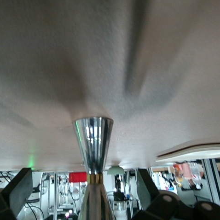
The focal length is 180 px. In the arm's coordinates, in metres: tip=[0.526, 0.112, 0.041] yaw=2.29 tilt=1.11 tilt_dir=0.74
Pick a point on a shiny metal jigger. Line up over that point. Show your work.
Shiny metal jigger: pixel (93, 139)
Where the gripper would land: (84, 178)
Error right in the picture ≈ 0.011 m
Error up in the picture ≈ 0.013 m
Picture right, in the arm's axes = (cos(yaw), sin(yaw)) = (cos(2.29), sin(2.29)) = (-0.659, 0.752)
Picture up, in the arm's axes = (-sin(yaw), cos(yaw)) = (-0.752, -0.659)
Move = error right * picture right + error up * picture up = 0.011 * (-0.659, 0.752) + 0.013 * (-0.752, -0.659) = (-0.017, 0.000) m
Target = tip + move = (0.526, 0.112) + (-0.017, 0.000) = (0.509, 0.112) m
Length of the move = sqrt((-0.017)^2 + 0.000^2) = 0.017 m
Lined up before the move (within 0.02 m)? 0.017 < 0.02, so yes
